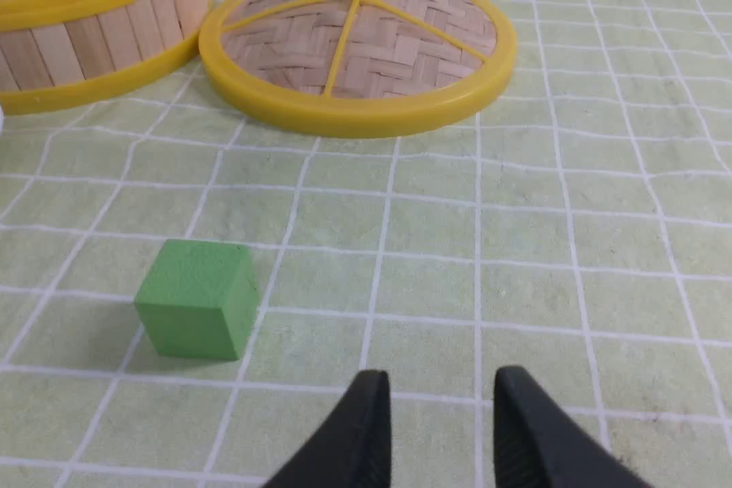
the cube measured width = 0.051 metres
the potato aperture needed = Not visible
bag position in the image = Not in frame
